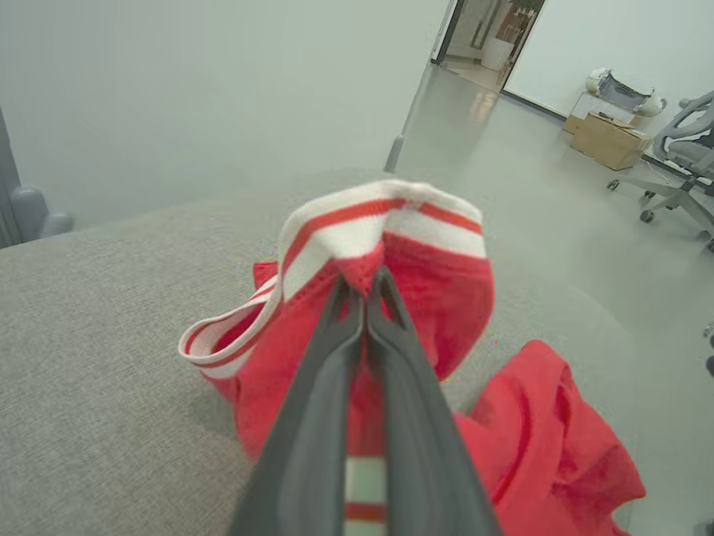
> Distance of pixel (x=236, y=235) from the lens? (Unit: centimetres)
37.0
> In terms of distance from the camera, by what margin does pixel (x=644, y=111) exceed pixel (x=72, y=86)? (Unit: centimetres)
219.4
> depth from camera for pixel (x=239, y=152)
(Unit: centimetres)
76.6
> what's the real distance pixel (x=214, y=429) to pixel (x=72, y=86)
(Unit: centimetres)
53.9
> Measure how much further back pixel (x=662, y=56) is relative to pixel (x=494, y=188). (Unit: centimetres)
82.6
